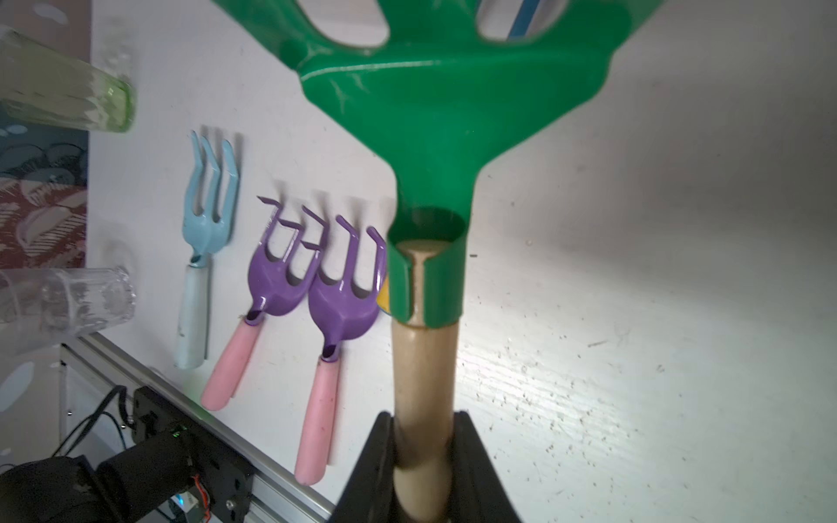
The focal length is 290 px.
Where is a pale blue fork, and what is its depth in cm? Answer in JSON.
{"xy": [205, 231], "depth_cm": 28.6}
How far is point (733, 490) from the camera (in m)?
0.155
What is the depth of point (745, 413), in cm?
15.1
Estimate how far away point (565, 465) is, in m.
0.184
